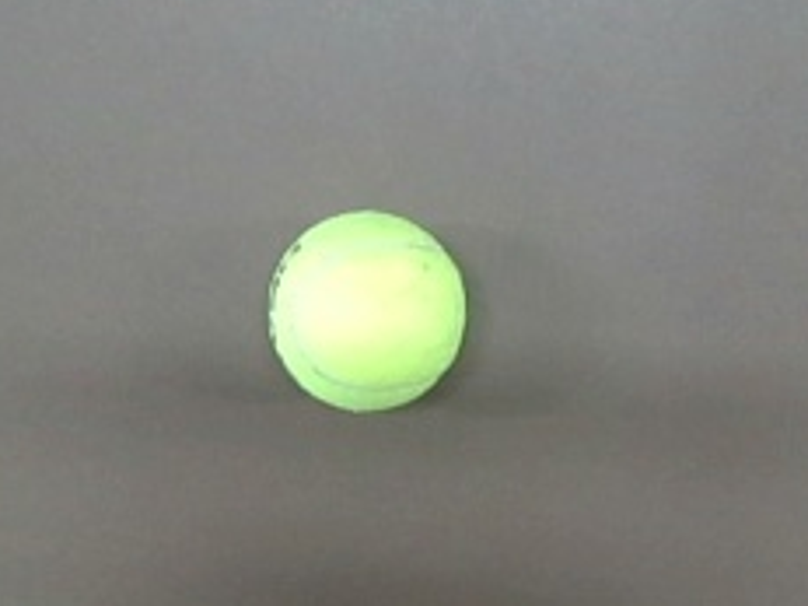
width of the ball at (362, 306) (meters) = 0.07
